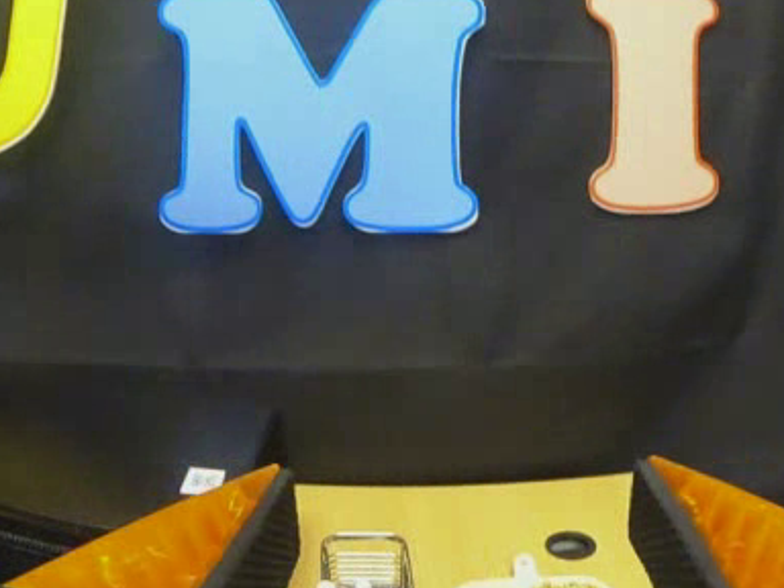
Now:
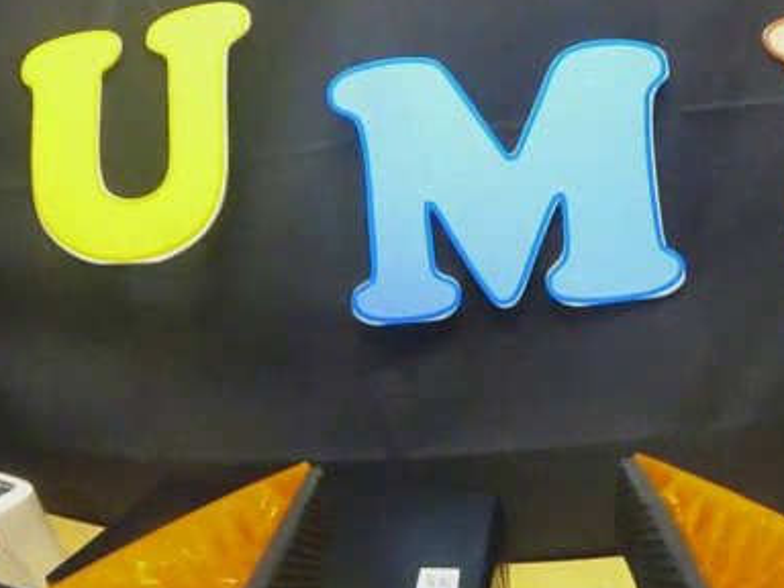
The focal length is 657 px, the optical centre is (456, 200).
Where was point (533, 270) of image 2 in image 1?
[332, 193]
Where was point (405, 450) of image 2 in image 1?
[196, 361]
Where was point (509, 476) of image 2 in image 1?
[295, 394]
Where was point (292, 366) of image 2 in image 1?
[98, 272]
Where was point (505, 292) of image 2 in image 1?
[303, 212]
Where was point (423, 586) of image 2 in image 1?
[189, 484]
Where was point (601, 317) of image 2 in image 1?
[394, 246]
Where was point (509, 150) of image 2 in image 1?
[321, 77]
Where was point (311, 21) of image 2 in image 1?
out of view
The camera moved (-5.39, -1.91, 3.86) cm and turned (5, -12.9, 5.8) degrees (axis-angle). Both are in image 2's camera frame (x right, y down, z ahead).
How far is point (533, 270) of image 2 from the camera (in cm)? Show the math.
Match in image 1: (332, 193)
Lens distortion: too large to triangulate
Estimated depth ≈ 64.5 cm
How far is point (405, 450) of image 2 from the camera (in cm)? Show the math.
Match in image 1: (196, 361)
Lens distortion: too large to triangulate
Estimated depth ≈ 64.3 cm
